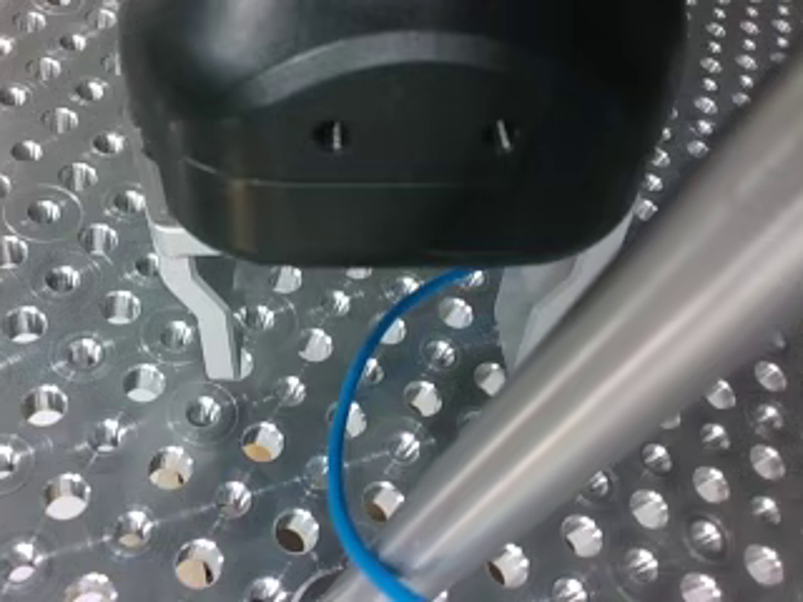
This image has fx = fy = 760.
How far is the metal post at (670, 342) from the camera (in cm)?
5.2
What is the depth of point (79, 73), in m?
0.210
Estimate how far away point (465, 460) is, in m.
0.080
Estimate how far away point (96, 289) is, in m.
0.173
